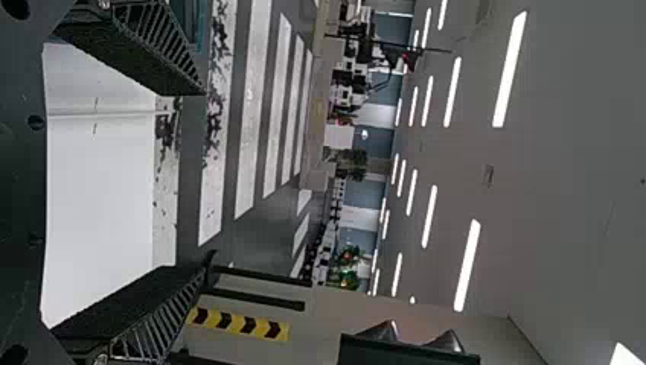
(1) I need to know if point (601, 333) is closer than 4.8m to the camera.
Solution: Yes
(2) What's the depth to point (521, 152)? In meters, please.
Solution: 3.20m from the camera.
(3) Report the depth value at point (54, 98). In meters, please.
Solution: Point (54, 98) sits about 0.40m away.
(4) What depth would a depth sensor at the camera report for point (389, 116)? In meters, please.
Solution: 14.58m, roughly.
